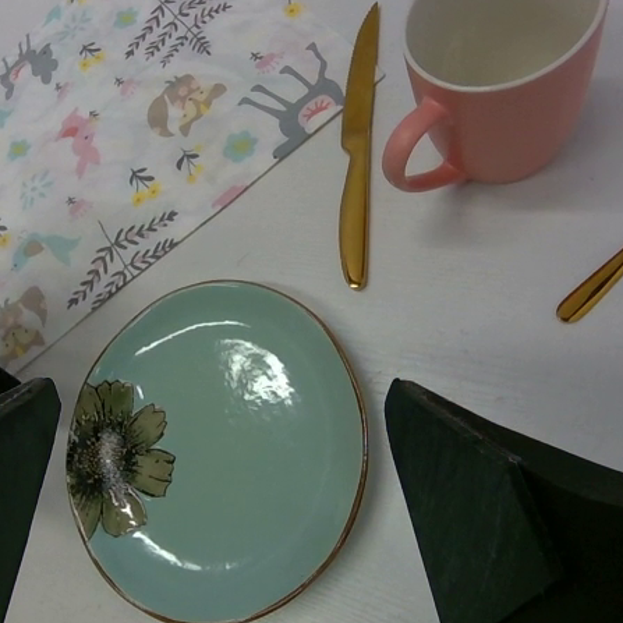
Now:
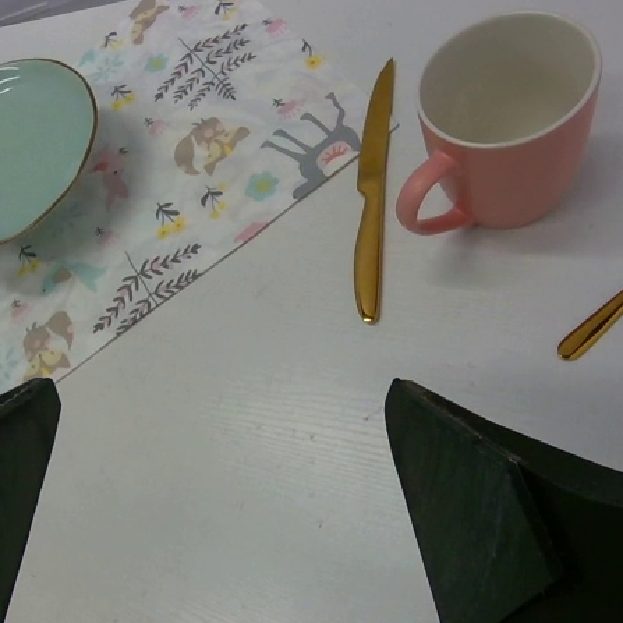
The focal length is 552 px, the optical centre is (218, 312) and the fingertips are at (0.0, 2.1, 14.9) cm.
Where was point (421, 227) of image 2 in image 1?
[410, 184]
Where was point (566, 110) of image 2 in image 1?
[568, 47]
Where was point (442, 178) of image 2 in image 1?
[431, 129]
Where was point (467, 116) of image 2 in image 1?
[459, 58]
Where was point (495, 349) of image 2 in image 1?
[490, 313]
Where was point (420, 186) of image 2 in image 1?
[407, 138]
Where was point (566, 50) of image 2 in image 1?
out of view
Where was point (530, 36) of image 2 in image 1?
out of view
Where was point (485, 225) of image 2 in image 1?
[479, 179]
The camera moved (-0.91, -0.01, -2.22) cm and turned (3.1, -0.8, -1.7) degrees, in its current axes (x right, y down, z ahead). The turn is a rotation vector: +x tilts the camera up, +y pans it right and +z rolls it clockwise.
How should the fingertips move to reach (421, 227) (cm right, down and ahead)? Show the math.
In image 1: (410, 184)
Lens distortion: small
Corrected for the turn = (410, 184) rotated by (-3.1, 0.8, 1.7) degrees = (420, 220)
Shift in y = 220 - 227 = -7 px, too small to triangulate
Depth by eye: about 30.2 cm
Right of the camera = (x - centre x) * depth / focal length = (421 - 218) * 30.2 / 552 = 11.1 cm
Down from the camera = (y - centre y) * depth / focal length = (227 - 312) * 30.2 / 552 = -4.7 cm
From the fingertips = (right, down, depth) - fingertips = (11.1, -4.7, 30.2) - (0.0, 2.1, 14.9) = (11.1, -6.8, 15.3) cm
Is that point where the fingertips would close? no
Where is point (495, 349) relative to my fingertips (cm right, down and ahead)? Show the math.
In image 1: (490, 313)
Lens distortion: small
Corrected for the turn = (490, 313) rotated by (-3.1, 0.8, 1.7) degrees = (500, 351)
Shift in x = 500 - 495 = 5 px, too small to triangulate
Depth by eye: about 31.4 cm
Right of the camera = (x - centre x) * depth / focal length = (495 - 218) * 31.4 / 552 = 15.8 cm
Down from the camera = (y - centre y) * depth / focal length = (349 - 312) * 31.4 / 552 = 2.1 cm
From the fingertips = (right, down, depth) - fingertips = (15.8, 2.1, 31.4) - (0.0, 2.1, 14.9) = (15.8, 0.0, 16.5) cm
Is that point where the fingertips would close? no
